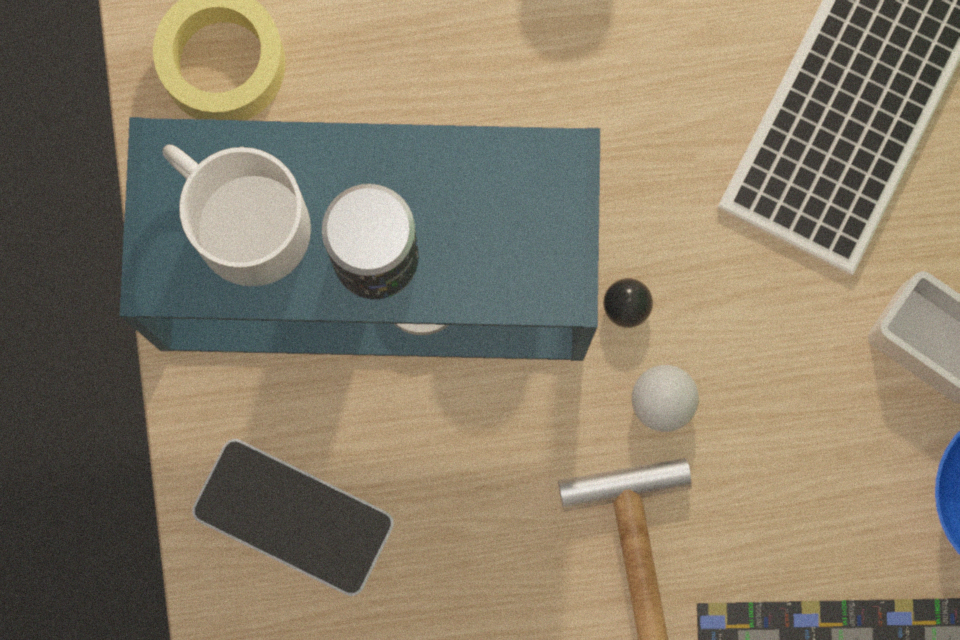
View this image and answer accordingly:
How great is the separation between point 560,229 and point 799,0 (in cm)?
39.2

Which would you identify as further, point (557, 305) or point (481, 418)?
point (481, 418)

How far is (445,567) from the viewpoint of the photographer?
180.8cm

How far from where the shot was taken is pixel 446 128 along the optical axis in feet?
5.398

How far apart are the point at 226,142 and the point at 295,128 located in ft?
0.178

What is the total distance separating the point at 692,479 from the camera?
1.819 meters

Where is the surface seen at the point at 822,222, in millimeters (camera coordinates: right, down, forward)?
(296, -84, 1837)

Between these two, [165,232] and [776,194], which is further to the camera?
[776,194]

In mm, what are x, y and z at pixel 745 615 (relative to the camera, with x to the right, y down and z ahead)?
(223, 249, 1791)

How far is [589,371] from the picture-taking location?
183.2 cm

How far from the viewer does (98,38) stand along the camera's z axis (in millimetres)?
2688

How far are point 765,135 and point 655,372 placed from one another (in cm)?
23.6

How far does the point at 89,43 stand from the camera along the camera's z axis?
8.815ft

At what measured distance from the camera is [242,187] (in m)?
1.634

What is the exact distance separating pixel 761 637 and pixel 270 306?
51.1 centimetres

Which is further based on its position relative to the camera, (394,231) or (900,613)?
(900,613)

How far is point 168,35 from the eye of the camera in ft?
5.982
